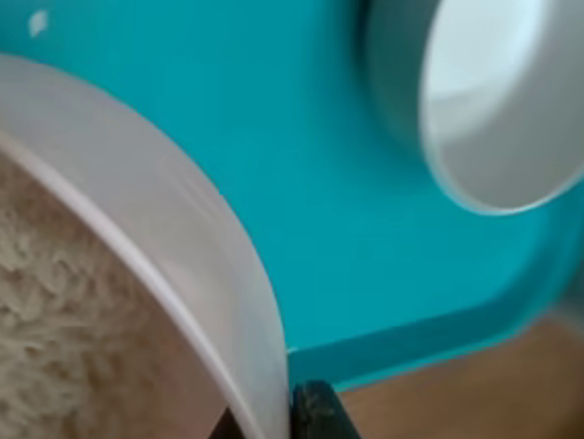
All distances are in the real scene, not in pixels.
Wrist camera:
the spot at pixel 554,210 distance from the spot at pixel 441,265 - 7.1 cm
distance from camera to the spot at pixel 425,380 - 33.8 cm
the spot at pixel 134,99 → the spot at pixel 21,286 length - 8.2 cm
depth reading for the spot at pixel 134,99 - 19.6 cm
